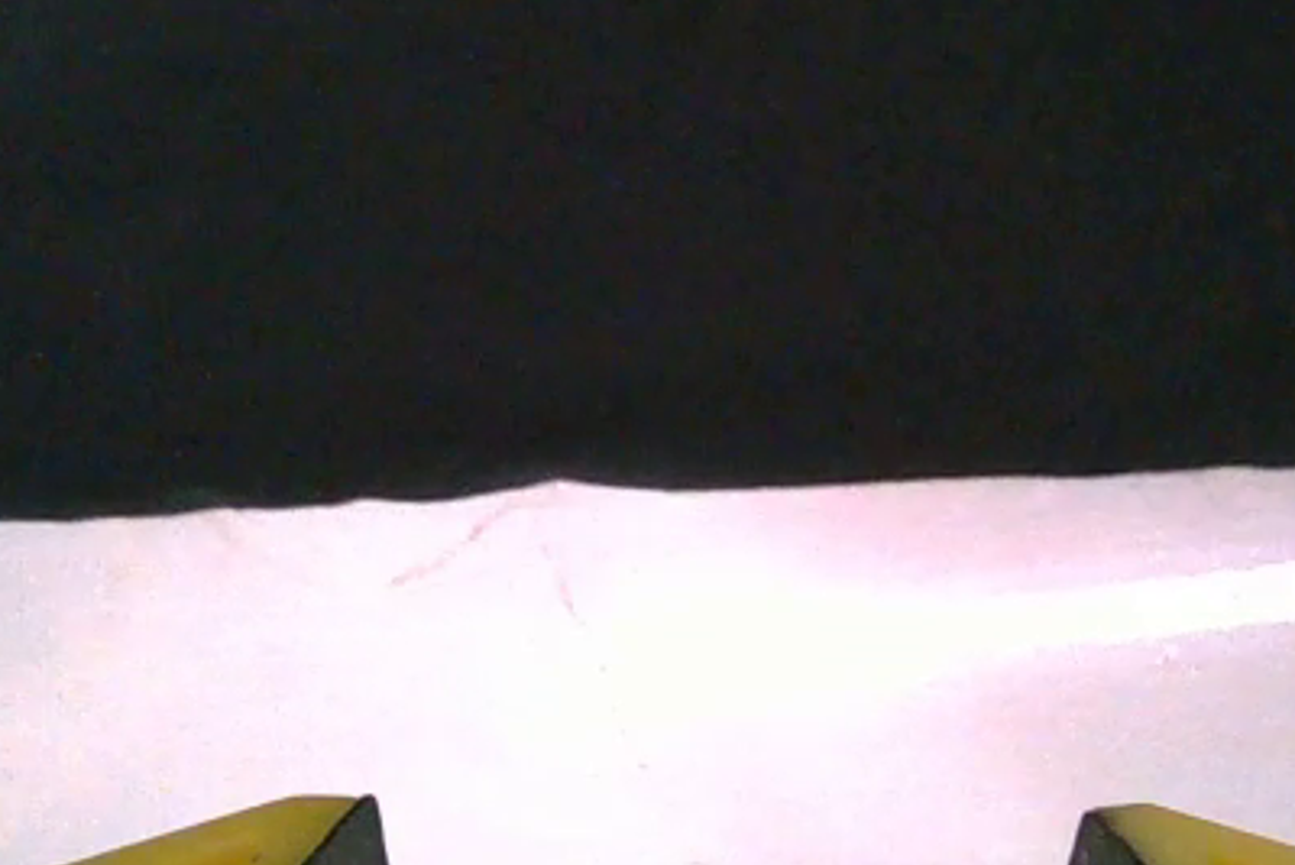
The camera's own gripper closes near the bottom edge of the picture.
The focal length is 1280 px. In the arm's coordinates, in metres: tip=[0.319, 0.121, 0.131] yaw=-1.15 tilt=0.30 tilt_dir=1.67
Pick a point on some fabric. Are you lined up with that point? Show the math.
Fabric: pixel (315, 63)
Where the gripper would land: (935, 362)
Error right in the picture ≈ -0.101 m
Error up in the picture ≈ 0.042 m
Picture right, in the arm's axes = (cos(yaw), sin(yaw)) = (cos(-1.15), sin(-1.15)) = (0.408, -0.913)
Picture up, in the arm's axes = (-sin(yaw), cos(yaw)) = (0.913, 0.408)
Move = error right × picture right + error up × picture up = -0.101 × (0.408, -0.913) + 0.042 × (0.913, 0.408) = (-0.003, 0.109) m
New position = tip + move = (0.319, 0.121) + (-0.003, 0.109) = (0.316, 0.230) m
Distance to move = √((-0.003)² + 0.109²) = 0.109 m
Lined up (within 0.02 m)? 0.109 ≥ 0.02, so no
